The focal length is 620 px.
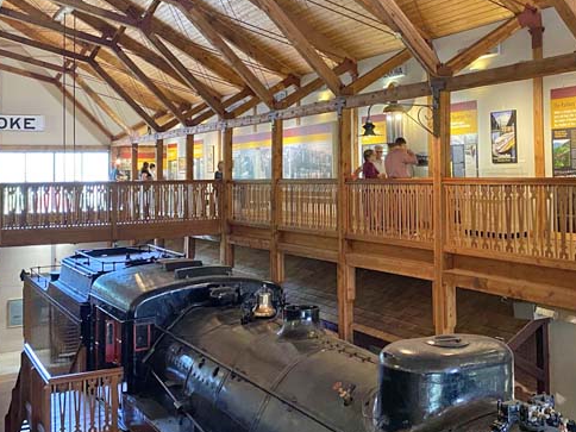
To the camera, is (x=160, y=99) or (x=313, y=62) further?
(x=160, y=99)

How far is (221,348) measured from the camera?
5.07 m

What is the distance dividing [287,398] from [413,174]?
792 cm

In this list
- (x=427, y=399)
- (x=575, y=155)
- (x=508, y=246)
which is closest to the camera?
(x=427, y=399)

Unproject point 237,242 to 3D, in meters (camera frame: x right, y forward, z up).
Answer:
(-1.07, 13.67, -0.57)

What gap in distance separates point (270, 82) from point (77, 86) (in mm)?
8531

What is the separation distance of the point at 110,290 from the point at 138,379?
968 mm

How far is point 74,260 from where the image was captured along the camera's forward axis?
909 centimetres

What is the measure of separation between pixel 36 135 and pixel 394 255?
15.1m

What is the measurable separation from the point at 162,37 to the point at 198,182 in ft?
10.3

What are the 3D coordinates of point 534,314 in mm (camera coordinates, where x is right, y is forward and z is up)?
(3351, 8124, -1344)

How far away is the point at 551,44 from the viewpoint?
866 cm

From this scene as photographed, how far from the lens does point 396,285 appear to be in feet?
37.5

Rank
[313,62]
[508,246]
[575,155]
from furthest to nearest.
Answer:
[313,62], [575,155], [508,246]

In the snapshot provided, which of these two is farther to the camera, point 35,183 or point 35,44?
point 35,44

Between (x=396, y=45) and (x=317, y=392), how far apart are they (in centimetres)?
862

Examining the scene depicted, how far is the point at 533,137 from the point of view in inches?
359

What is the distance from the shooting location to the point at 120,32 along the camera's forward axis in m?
15.0

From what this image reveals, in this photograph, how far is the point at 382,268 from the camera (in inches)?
374

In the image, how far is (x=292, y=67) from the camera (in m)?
13.5

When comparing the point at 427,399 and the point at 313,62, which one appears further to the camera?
the point at 313,62

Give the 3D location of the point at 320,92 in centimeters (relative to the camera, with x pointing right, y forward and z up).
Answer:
(73, 1361, 270)

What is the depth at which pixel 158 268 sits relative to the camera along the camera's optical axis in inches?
270
